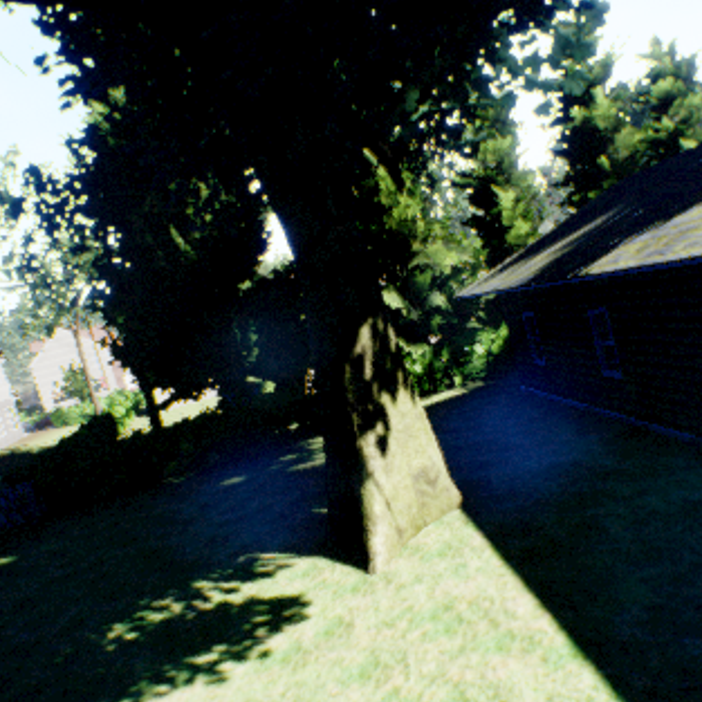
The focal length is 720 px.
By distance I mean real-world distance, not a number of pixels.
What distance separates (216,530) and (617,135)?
25380 millimetres

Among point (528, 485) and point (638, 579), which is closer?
point (638, 579)

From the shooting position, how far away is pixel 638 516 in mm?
10452

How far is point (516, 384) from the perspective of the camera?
82.8 feet

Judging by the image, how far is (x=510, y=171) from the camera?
31155 millimetres

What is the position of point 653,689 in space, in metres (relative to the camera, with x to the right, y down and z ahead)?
(2.80, 3.14, 6.37)

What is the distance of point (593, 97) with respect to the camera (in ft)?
105

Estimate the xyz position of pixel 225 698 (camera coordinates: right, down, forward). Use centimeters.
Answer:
(-150, 421, 848)

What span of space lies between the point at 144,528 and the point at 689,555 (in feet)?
46.7

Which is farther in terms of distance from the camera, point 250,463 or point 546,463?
point 250,463

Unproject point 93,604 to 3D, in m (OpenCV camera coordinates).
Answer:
(-4.91, 4.89, 13.63)

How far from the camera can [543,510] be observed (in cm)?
1186

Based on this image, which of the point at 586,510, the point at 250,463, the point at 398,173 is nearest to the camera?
the point at 586,510

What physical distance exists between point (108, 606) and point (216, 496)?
7.22 meters

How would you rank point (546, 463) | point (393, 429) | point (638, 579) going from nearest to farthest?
1. point (638, 579)
2. point (393, 429)
3. point (546, 463)

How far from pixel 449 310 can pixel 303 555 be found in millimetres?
18057

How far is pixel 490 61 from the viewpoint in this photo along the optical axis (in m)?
17.2

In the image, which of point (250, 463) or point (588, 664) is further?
point (250, 463)

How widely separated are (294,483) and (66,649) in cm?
837

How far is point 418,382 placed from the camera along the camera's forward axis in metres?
28.7

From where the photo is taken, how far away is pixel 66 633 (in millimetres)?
12407

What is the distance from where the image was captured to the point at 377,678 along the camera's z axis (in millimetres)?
7949

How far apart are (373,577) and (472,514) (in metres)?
2.53
